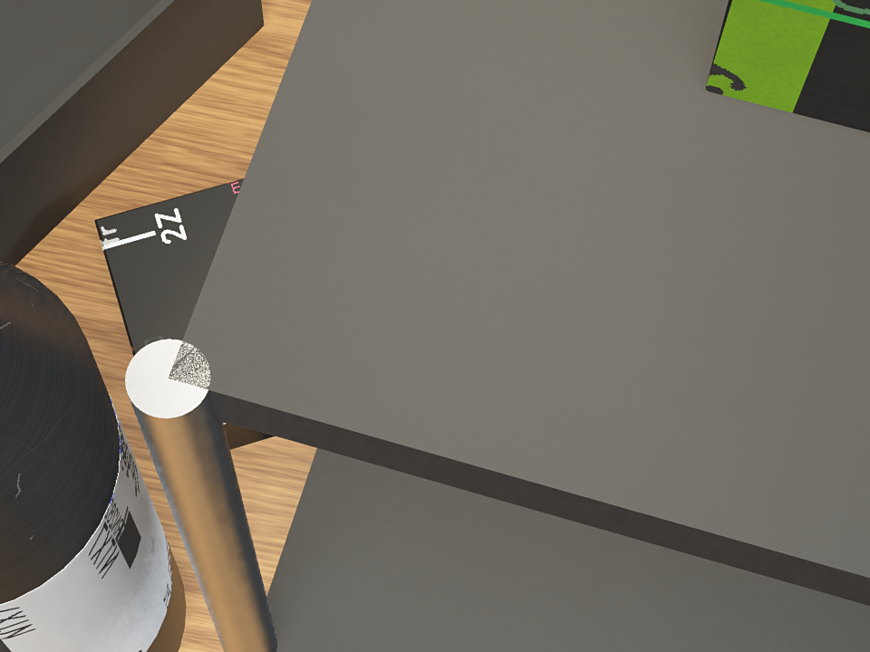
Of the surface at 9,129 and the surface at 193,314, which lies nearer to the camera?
surface at 193,314
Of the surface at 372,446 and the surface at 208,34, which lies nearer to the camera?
surface at 372,446
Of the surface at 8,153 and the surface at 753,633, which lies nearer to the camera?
surface at 753,633
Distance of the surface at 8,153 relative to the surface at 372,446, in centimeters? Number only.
35
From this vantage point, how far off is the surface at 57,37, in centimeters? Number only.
65
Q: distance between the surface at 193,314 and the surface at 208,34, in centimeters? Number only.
39
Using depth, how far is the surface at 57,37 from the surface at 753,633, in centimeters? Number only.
37
